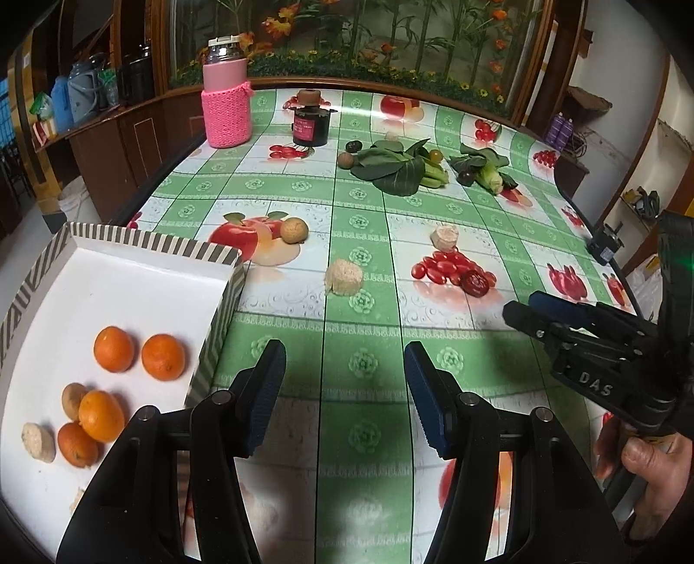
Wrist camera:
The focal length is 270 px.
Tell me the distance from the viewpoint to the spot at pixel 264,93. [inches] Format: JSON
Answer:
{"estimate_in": 16.8}
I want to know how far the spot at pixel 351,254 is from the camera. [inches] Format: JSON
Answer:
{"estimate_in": 9.4}
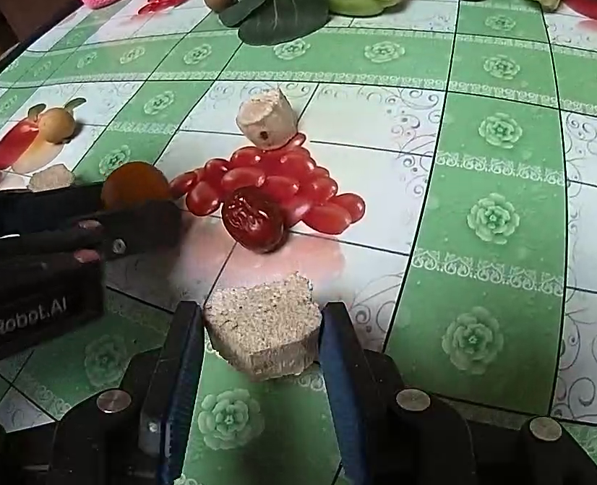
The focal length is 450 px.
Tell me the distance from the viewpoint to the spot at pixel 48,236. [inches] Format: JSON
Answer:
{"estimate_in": 4.6}
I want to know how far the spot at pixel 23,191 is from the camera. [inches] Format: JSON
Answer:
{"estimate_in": 6.3}
